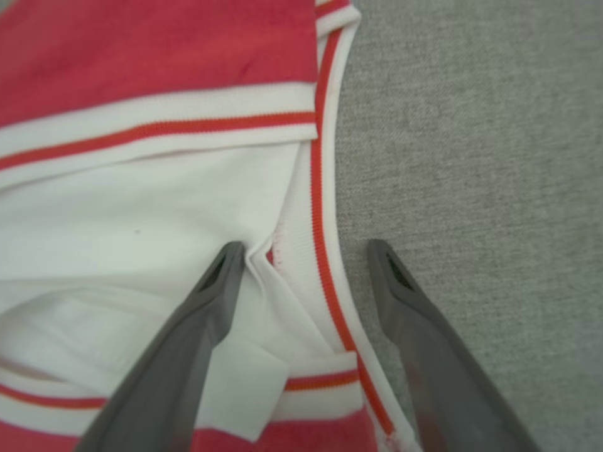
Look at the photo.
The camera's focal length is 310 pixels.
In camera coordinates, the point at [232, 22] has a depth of 9.5 cm.
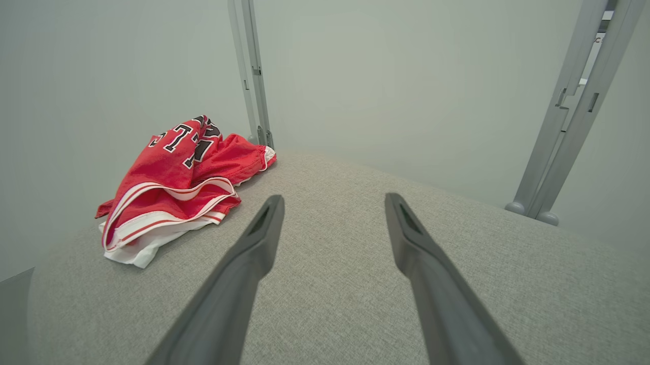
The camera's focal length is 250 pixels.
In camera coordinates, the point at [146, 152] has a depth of 33.6 cm.
